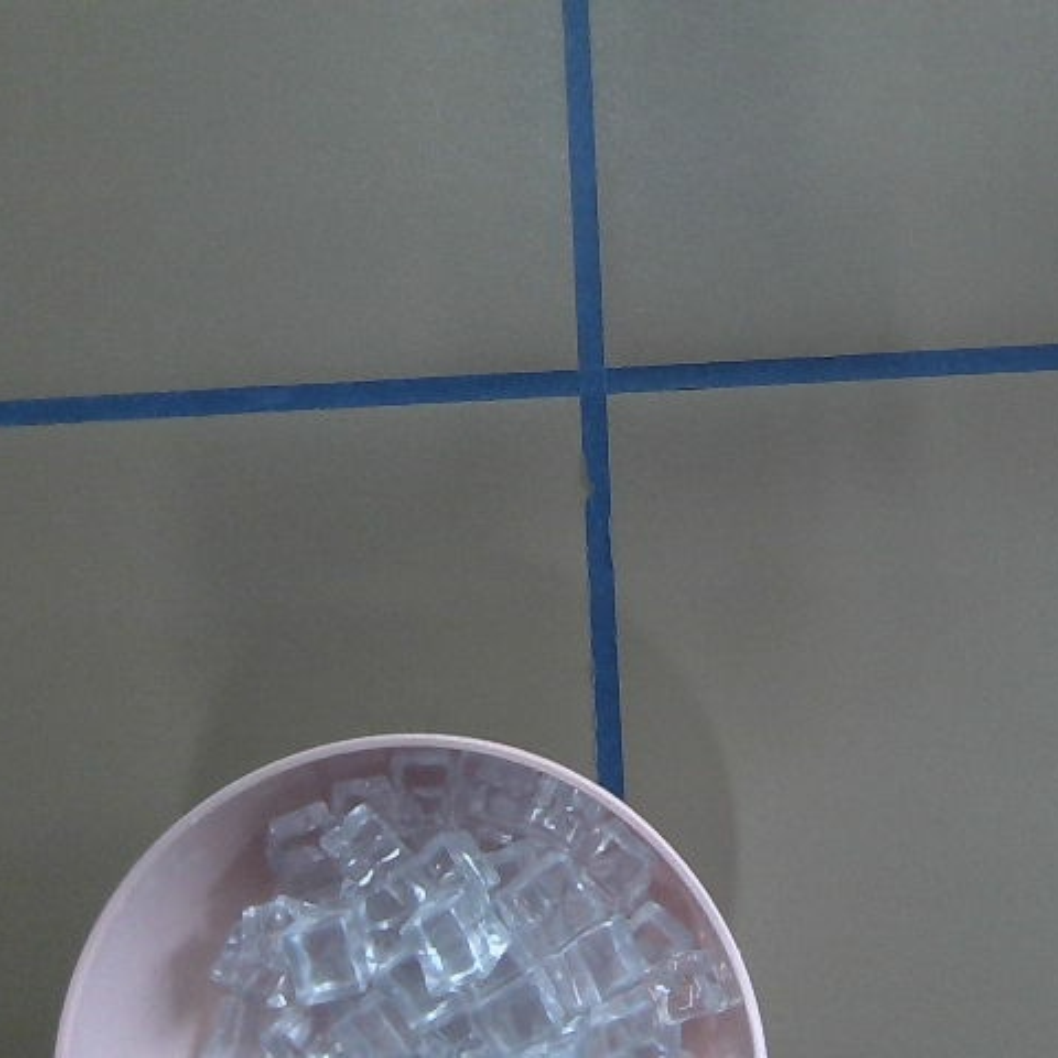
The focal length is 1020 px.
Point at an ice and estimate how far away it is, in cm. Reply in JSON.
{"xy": [327, 957], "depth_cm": 32.0}
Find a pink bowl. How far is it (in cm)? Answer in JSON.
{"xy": [142, 1001], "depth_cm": 31.7}
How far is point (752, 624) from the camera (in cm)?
39.0
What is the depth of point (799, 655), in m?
0.390
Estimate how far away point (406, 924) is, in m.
0.323
